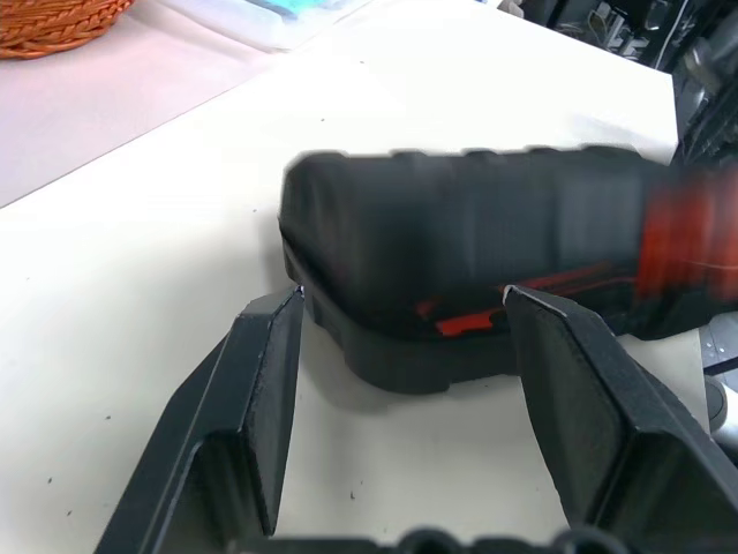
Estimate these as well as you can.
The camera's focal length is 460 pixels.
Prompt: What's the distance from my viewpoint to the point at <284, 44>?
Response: 41.3 centimeters.

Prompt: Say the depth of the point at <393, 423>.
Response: 17.3 centimeters.

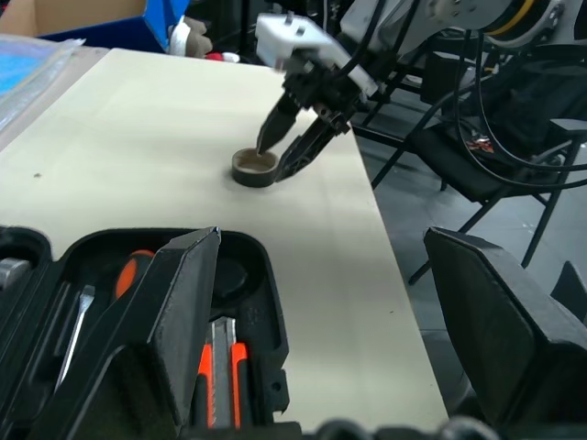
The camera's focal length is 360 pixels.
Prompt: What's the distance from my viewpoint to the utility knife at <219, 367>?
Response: 20.0 centimeters.

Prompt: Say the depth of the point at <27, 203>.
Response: 30.4 centimeters.

